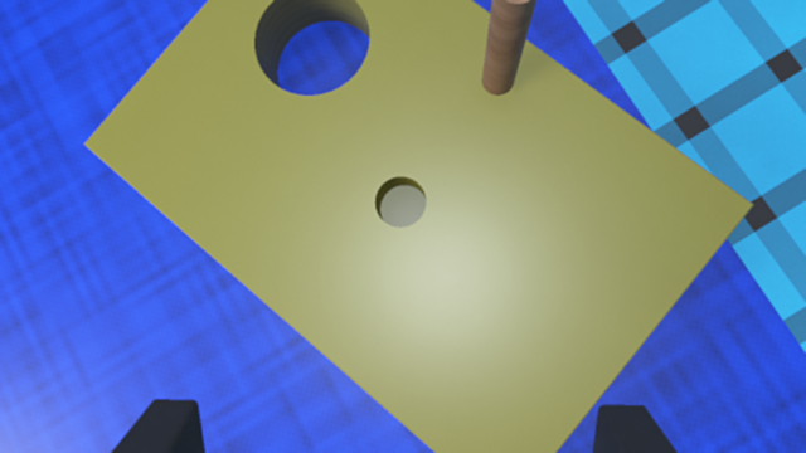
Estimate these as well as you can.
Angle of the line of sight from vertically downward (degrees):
9
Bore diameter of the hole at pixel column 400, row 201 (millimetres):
16
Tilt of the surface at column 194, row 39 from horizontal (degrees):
0
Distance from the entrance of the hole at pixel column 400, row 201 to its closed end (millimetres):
14
